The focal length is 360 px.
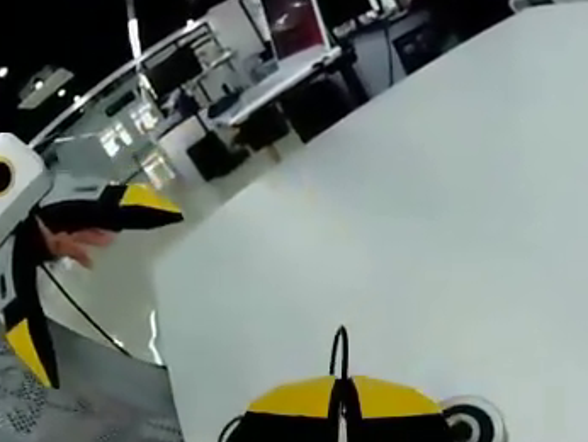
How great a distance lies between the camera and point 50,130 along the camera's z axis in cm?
476.6

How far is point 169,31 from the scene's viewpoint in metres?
4.818

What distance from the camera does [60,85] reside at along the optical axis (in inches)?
160.38

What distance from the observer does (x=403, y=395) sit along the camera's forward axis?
8.6cm

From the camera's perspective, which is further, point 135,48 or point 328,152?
point 135,48

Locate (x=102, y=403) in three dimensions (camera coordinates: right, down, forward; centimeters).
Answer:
(-16.0, 14.8, 23.6)

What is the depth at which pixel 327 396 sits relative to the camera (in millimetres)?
89

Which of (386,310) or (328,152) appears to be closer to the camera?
(386,310)

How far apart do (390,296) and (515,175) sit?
0.507ft

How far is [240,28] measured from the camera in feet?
16.288

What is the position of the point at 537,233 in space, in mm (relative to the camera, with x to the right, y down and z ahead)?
(166, 11, 206)

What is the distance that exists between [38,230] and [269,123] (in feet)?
11.548

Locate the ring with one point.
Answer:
(339, 351)

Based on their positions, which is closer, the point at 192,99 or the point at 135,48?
the point at 192,99

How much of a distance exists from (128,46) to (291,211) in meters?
5.560

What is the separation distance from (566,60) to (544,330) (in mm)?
463

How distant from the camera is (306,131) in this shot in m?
2.609

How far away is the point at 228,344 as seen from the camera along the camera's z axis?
0.296 m
